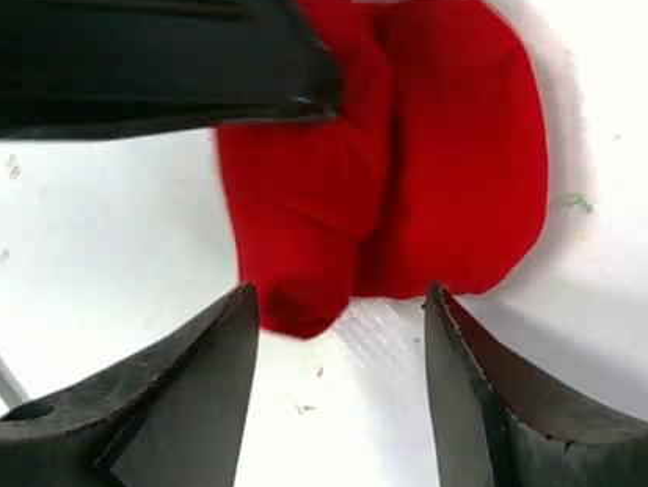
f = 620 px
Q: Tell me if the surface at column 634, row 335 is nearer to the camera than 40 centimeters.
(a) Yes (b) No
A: a
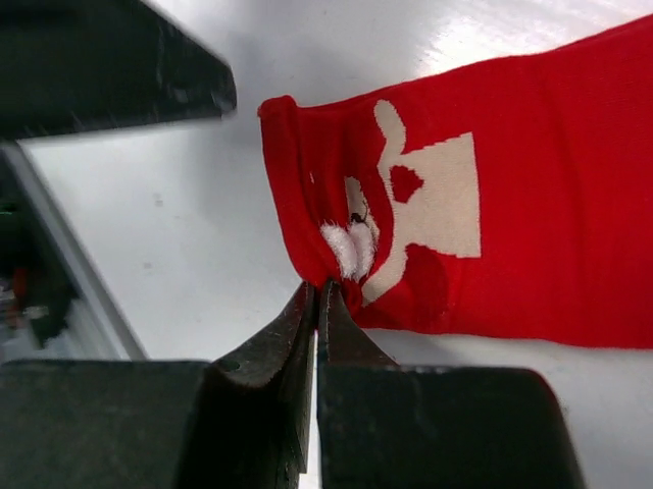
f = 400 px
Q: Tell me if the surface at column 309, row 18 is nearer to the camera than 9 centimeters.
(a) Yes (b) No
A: b
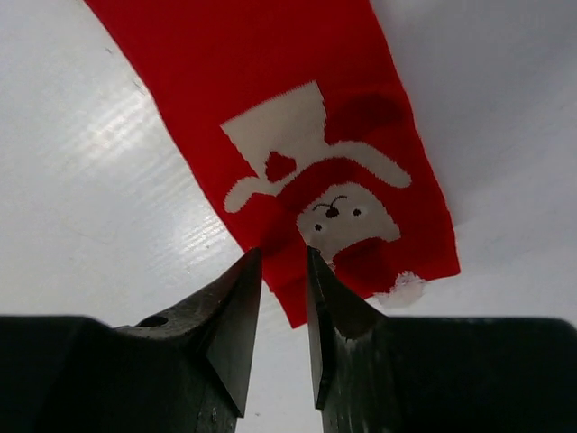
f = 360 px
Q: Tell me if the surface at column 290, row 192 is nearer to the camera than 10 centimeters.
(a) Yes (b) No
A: b
